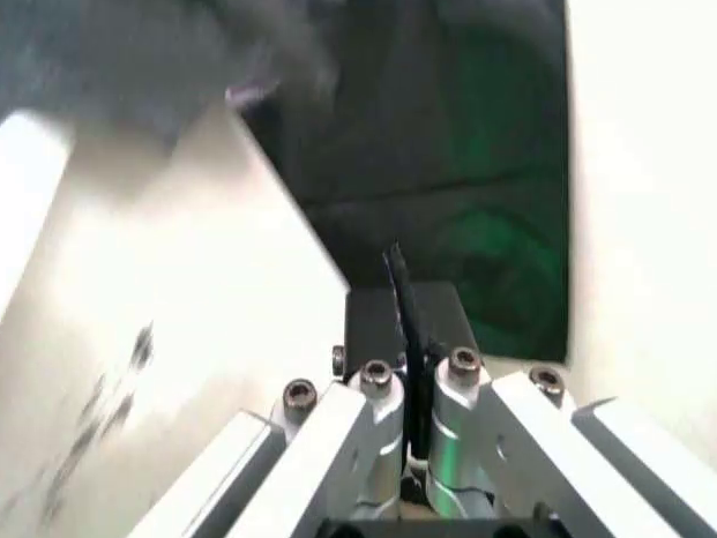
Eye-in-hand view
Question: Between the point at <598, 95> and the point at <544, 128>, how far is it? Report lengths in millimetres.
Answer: Roughly 42 mm in a straight line.

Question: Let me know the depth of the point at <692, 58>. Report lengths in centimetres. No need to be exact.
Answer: Its depth is about 24 cm.

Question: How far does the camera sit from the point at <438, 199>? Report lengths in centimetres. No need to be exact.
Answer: Depth: 31 cm.

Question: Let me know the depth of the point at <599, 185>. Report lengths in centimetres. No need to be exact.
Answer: Around 28 cm.

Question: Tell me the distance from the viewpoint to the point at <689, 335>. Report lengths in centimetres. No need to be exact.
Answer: Close to 29 cm.

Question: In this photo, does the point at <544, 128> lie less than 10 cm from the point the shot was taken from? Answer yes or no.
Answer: no

